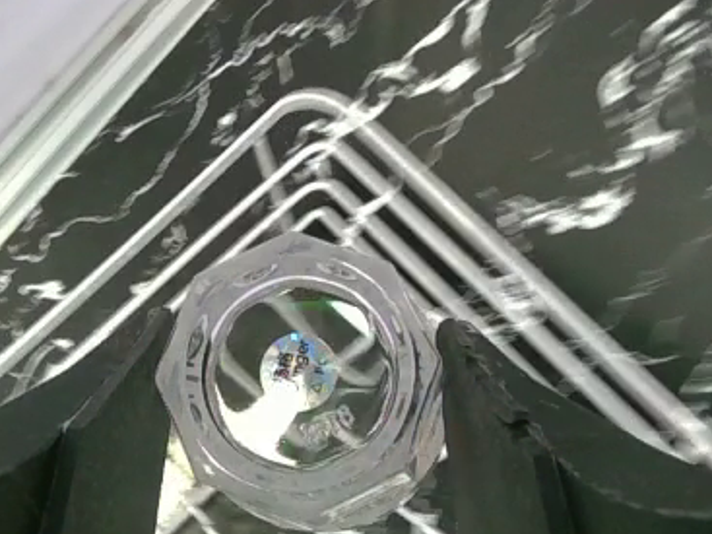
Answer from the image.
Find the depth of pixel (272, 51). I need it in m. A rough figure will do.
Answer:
0.43 metres.
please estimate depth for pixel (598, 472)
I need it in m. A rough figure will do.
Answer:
0.08 metres.
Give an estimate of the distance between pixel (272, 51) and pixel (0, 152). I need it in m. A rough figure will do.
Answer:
0.16 metres.
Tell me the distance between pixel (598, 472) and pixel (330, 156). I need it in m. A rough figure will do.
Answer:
0.34 metres.
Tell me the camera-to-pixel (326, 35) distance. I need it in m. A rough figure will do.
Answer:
0.43 metres.
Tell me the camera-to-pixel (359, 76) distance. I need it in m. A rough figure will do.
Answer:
0.42 metres.
